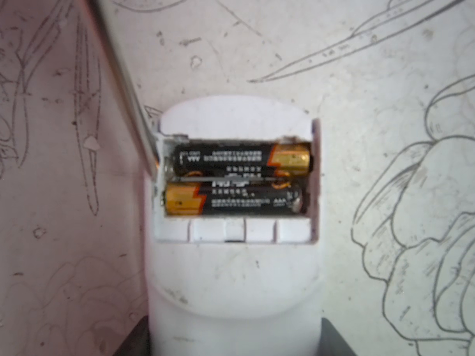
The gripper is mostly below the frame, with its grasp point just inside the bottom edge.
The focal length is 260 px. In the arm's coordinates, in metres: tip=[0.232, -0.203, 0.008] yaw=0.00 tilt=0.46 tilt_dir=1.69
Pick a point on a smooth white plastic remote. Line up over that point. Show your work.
Smooth white plastic remote: pixel (234, 271)
Going straight down, the gripper lands at: (231, 336)
Error right in the image ≈ 0.001 m
Error up in the image ≈ 0.027 m
Image right, in the arm's axes = (cos(yaw), sin(yaw)) = (cos(0.00), sin(0.00)) = (1.000, 0.000)
Image up, in the arm's axes = (-sin(yaw), cos(yaw)) = (0.000, 1.000)
Move = error right * image right + error up * image up = 0.001 * (1.000, 0.000) + 0.027 * (0.000, 1.000) = (0.001, 0.027) m
Target = tip + move = (0.232, -0.203) + (0.001, 0.027) = (0.233, -0.176) m
Distance to move = sqrt(0.001^2 + 0.027^2) = 0.027 m
Lined up before moving (within 0.02 m)? 0.027 >= 0.02, so no
